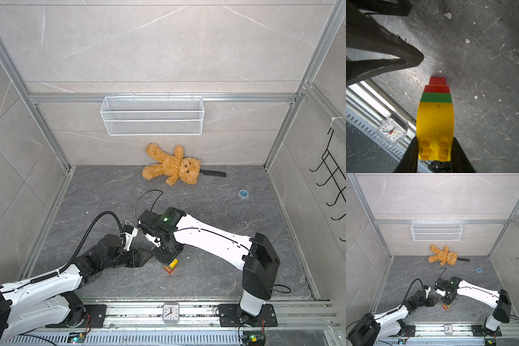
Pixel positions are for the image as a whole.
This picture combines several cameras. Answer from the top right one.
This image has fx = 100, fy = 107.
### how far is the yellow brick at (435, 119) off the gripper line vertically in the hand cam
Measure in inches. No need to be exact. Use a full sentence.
In the eye-in-hand camera, the up/down gap between the gripper's aim and the yellow brick at (435, 119) is 1 in up.

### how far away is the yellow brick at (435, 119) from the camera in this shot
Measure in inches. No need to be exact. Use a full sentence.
From the viewpoint of this photo, the yellow brick at (435, 119) is 4 in away.

